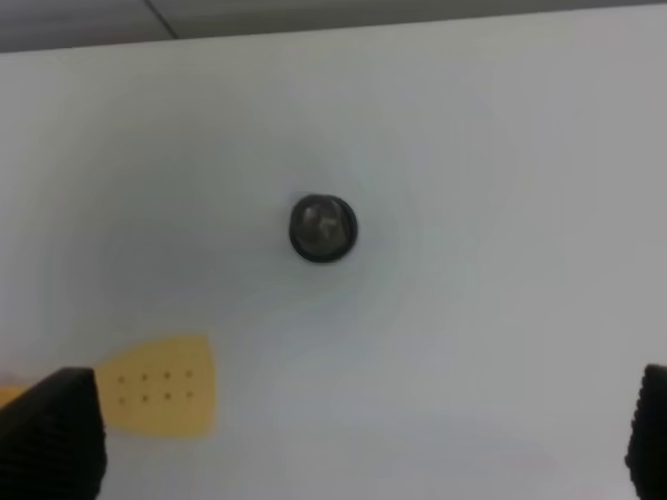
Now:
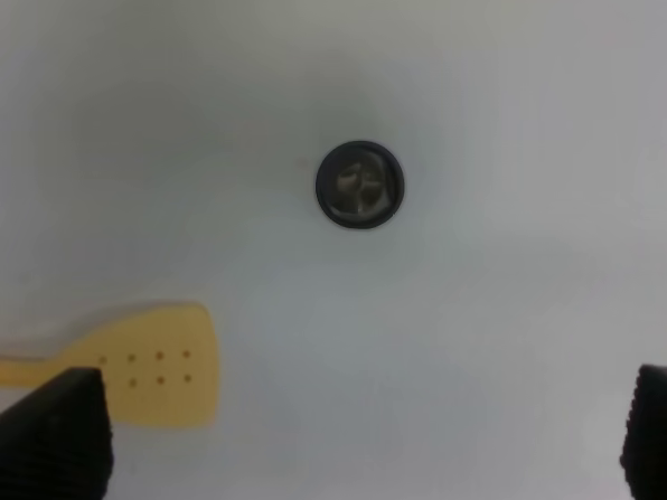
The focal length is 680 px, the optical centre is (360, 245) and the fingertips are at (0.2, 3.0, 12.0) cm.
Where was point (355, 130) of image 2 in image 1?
[313, 183]
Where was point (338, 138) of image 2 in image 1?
[302, 190]
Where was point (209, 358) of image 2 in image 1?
[208, 377]
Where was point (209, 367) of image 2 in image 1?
[208, 385]
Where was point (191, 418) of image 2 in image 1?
[193, 428]
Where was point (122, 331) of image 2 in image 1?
[136, 356]
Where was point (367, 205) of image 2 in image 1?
[330, 236]
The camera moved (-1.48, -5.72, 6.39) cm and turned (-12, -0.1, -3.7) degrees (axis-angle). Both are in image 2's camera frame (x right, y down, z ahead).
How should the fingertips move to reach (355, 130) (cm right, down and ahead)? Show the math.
In image 1: (313, 183)
Lens distortion: small
With the camera's turn undone = (313, 183) rotated by (12, 0.1, 3.7) degrees = (321, 31)
Parallax in y = 31 - 130 = -99 px
Pixels from centre = 31 - 245 = -214 px
Depth = (focal length * move down - pixels from centre * move ahead) / parallax = (680 * (-5.72) - (-214) * 6.39) / (-99) = (-3889.6 - (-1367.46)) / (-99) = -2522.14 / (-99) = 25.5 cm
Right of the camera = (x - centre x) * depth / focal length = (355 - 360) * 25.5 / 680 = -0.2 cm
Down from the camera = (y - centre y) * depth / focal length = (130 - 245) * 25.5 / 680 = -4.3 cm
Offset = (right, down, depth) - fingertips = (-0.2, -4.3, 25.5) - (0.2, 3.0, 12.0) = (-0.4, -7.3, 13.5) cm
Would closing now pinch that exact spot? no
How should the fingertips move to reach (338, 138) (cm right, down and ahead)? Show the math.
In image 1: (302, 190)
Lens distortion: small
With the camera's turn undone = (302, 190) rotated by (12, 0.1, 3.7) degrees = (309, 38)
Parallax in y = 38 - 138 = -100 px
Pixels from centre = 38 - 245 = -207 px
Depth = (focal length * move down - pixels from centre * move ahead) / parallax = (680 * (-5.72) - (-207) * 6.39) / (-100) = (-3889.6 - (-1322.73)) / (-100) = -2566.87 / (-100) = 25.7 cm
Right of the camera = (x - centre x) * depth / focal length = (338 - 360) * 25.7 / 680 = -0.8 cm
Down from the camera = (y - centre y) * depth / focal length = (138 - 245) * 25.7 / 680 = -4.0 cm
Offset = (right, down, depth) - fingertips = (-0.8, -4.0, 25.7) - (0.2, 3.0, 12.0) = (-1.0, -7.0, 13.7) cm
Would closing now pinch that exact spot? no
